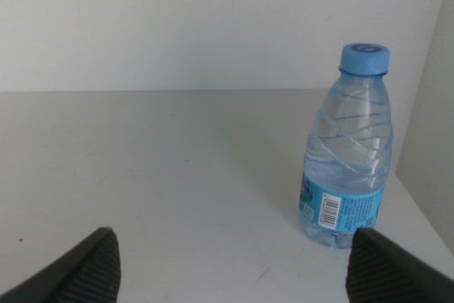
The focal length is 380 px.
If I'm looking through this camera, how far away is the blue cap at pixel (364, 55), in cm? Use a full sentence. The blue cap at pixel (364, 55) appears at a camera distance of 24.5 cm.
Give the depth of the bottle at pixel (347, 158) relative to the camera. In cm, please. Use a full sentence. Along the camera's viewing axis, the bottle at pixel (347, 158) is 27.3 cm out.
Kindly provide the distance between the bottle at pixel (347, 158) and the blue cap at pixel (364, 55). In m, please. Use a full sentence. In the real scene, the bottle at pixel (347, 158) and the blue cap at pixel (364, 55) are separated by 0.072 m, point to point.
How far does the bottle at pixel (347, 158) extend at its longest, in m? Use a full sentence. The span of the bottle at pixel (347, 158) along its longest direction is 0.163 m.
